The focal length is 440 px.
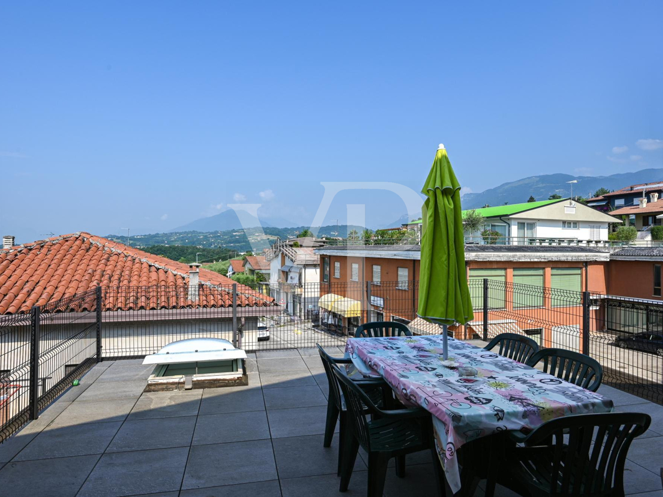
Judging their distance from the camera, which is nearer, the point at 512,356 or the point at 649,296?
the point at 512,356

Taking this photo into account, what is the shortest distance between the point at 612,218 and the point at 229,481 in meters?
40.5

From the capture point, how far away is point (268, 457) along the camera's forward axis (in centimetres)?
390

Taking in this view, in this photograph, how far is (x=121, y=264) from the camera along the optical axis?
12.0 meters

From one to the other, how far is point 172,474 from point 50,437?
5.34ft

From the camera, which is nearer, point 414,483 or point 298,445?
point 414,483

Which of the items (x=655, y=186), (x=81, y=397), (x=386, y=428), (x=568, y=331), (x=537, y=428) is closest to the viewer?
(x=537, y=428)

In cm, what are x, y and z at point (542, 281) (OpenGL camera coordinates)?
(899, -141, -1888)

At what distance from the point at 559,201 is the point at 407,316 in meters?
26.8

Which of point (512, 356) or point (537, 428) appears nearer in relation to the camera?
point (537, 428)

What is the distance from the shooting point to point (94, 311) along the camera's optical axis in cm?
817

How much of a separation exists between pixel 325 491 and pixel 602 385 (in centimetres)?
454

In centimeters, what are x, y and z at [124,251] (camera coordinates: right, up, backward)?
(-631, -10, -1336)

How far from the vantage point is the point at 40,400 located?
509 cm

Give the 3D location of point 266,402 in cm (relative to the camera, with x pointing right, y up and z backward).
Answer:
(-79, -190, -540)

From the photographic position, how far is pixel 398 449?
9.52 ft

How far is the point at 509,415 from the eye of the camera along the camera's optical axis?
8.61 ft

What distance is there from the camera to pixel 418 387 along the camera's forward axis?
3.10 metres

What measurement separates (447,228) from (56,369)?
546 cm

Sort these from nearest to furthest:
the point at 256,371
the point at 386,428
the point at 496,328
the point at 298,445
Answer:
the point at 386,428, the point at 298,445, the point at 256,371, the point at 496,328

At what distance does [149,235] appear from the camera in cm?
4106

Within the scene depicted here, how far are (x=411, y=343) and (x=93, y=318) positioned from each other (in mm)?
6292

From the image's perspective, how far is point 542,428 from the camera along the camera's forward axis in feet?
7.60
